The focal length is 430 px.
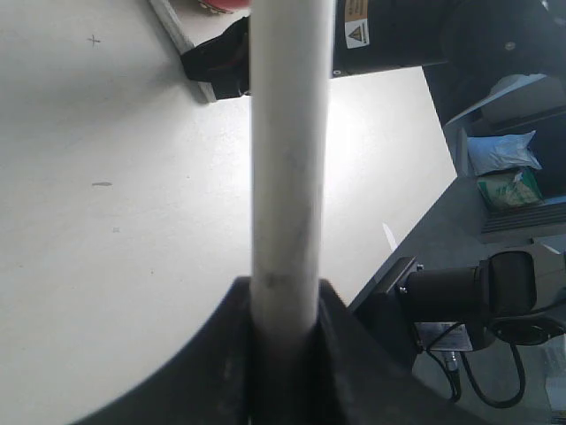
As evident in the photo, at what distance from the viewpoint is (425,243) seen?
2738mm

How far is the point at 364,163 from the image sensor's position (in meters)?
0.61

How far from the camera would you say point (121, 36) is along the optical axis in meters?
0.34

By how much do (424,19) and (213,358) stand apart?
0.719 feet

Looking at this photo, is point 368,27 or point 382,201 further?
point 382,201

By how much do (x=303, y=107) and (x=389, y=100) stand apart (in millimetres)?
697

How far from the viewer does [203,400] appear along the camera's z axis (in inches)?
2.48

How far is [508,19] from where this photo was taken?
8.30 inches

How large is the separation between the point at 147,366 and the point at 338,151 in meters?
0.35

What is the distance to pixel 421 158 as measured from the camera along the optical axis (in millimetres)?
784

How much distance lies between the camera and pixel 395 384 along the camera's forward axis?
0.228 feet

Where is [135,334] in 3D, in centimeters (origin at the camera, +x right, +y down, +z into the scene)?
(-9.7, 9.4, 29.1)

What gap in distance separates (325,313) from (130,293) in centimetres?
23.3

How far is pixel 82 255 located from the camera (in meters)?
0.28

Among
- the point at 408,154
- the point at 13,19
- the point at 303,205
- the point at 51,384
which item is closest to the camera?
the point at 303,205

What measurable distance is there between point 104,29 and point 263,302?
1.014ft

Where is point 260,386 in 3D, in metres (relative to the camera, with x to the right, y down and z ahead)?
(-0.004, 0.039, 0.088)

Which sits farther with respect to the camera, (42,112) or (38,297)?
(42,112)

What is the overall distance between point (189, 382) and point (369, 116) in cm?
62.0

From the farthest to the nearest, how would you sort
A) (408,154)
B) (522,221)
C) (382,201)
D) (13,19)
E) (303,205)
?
(522,221) → (408,154) → (382,201) → (13,19) → (303,205)

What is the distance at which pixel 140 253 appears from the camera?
0.31 metres

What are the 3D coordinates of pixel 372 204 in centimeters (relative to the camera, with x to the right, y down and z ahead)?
(12.5, 1.6, 59.7)

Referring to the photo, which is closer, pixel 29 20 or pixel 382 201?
pixel 29 20
